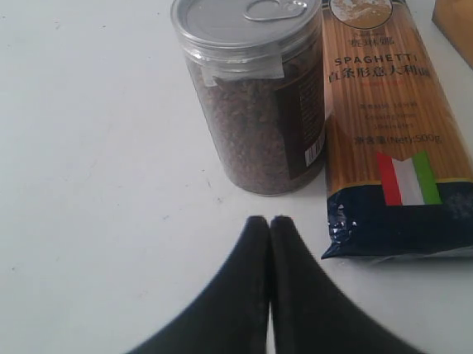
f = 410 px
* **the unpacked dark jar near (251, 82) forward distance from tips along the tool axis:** 9 centimeters
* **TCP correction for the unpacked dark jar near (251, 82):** 1 centimeter left / 3 centimeters up
